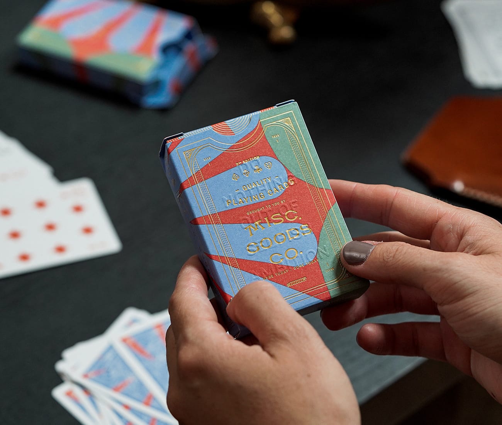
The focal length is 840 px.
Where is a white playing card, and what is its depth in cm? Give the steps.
Location: (146, 351)
Endpoints: (142, 321), (160, 401)
Size in pixels = sqrt((160 - 142)^2 + (401 - 321)^2) = 82 px
True size ≈ 4.7 cm
Depth = focal length * true size / size in pixels = 840 * 4.7 / 82 = 48.1 cm
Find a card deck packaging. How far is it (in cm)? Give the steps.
Location: (262, 209)
Endpoints: (207, 127), (324, 306)
Size in pixels = sqrt((324 - 207)^2 + (306 - 127)^2) = 214 px
True size ≈ 9.7 cm
Depth = focal length * true size / size in pixels = 840 * 9.7 / 214 = 38.1 cm
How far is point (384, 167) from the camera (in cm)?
58.3
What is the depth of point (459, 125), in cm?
58.8
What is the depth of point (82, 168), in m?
0.58
